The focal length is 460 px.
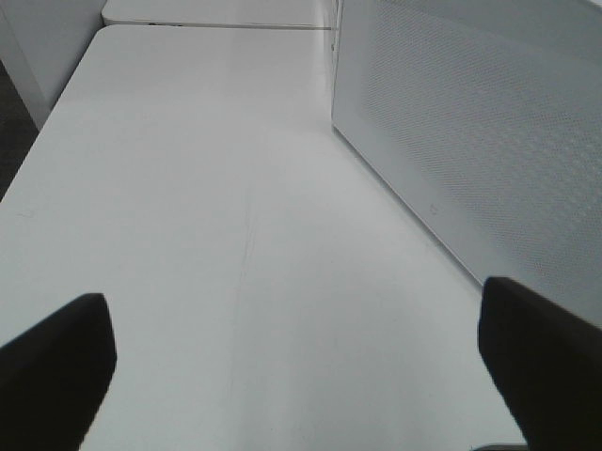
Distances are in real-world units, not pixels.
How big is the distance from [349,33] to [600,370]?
0.417 m

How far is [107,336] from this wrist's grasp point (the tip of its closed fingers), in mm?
48

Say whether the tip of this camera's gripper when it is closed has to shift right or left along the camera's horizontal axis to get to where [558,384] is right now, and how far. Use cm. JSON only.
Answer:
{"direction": "right", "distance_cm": 5.0}

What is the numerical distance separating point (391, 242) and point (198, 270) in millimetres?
185

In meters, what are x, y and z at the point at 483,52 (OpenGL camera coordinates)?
(0.125, 0.104, -0.317)

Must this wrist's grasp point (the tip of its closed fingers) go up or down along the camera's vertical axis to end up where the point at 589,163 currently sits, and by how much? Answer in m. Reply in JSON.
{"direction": "up", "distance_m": 0.057}

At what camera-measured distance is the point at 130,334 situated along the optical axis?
38.5 cm

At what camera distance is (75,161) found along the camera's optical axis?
51.4cm

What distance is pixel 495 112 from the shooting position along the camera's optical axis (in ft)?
1.071

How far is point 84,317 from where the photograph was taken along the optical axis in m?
0.105

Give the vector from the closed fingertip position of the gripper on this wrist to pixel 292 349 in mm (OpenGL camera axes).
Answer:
(-6, -86, -258)

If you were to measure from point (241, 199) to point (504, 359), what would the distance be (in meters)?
0.389

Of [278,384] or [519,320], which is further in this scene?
[278,384]

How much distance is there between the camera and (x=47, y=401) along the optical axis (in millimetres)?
92

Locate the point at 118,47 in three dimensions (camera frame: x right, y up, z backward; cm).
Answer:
(-25.5, 22.3, -66.2)

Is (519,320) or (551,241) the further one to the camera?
(551,241)

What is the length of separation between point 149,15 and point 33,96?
0.781 feet

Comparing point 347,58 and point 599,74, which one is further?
point 347,58

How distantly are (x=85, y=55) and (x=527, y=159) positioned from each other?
1.919ft

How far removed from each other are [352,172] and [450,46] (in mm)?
193

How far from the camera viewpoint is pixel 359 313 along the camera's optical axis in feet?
1.312

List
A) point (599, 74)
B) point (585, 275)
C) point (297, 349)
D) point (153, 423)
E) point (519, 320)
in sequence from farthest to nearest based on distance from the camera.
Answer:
point (297, 349) > point (153, 423) > point (585, 275) > point (599, 74) > point (519, 320)

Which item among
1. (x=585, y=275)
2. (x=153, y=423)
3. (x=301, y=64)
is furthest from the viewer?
(x=301, y=64)

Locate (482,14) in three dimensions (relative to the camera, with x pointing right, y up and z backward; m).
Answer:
(0.120, 0.125, -0.307)

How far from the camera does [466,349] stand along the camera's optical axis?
1.249 ft

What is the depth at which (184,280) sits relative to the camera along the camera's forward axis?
1.374 feet

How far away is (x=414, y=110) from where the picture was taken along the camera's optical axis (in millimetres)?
404
